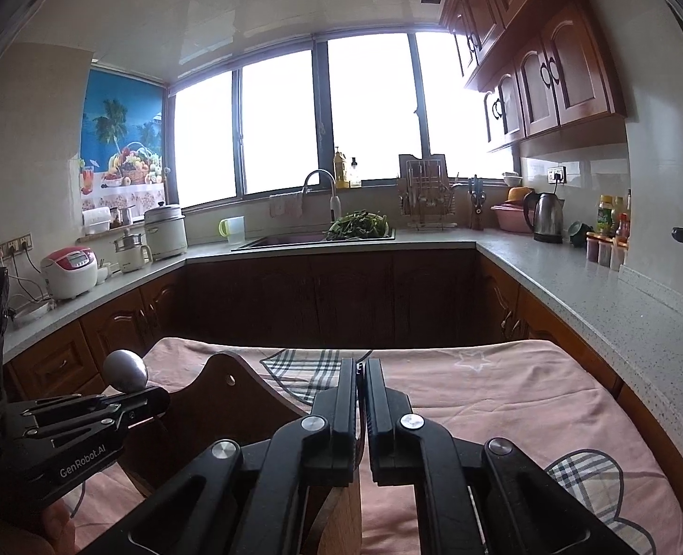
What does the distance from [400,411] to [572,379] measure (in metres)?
0.388

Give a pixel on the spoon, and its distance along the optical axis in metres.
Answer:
(124,371), 0.150 metres

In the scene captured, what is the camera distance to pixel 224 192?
2040 mm

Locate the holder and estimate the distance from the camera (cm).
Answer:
(237, 406), 14.2 cm

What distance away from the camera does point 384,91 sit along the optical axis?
1.669 meters

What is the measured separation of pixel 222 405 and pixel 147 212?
1729 mm

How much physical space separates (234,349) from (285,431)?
0.484 m

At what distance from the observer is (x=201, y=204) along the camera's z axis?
6.652 feet

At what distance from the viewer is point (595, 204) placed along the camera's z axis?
0.835 metres

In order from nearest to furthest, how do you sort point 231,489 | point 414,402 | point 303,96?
point 231,489
point 414,402
point 303,96

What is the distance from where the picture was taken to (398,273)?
47.54 inches

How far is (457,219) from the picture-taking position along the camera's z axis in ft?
4.827

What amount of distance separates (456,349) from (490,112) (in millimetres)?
1547

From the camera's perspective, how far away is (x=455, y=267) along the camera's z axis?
1145 millimetres

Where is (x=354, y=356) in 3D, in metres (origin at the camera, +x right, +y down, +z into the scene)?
(0.020, 0.128, 0.459)

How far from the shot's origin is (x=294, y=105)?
179.1cm

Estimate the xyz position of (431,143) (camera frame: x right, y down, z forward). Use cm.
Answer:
(58.4, -90.2, 171.2)

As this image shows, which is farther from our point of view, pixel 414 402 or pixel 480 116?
pixel 480 116

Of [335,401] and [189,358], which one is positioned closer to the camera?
[335,401]
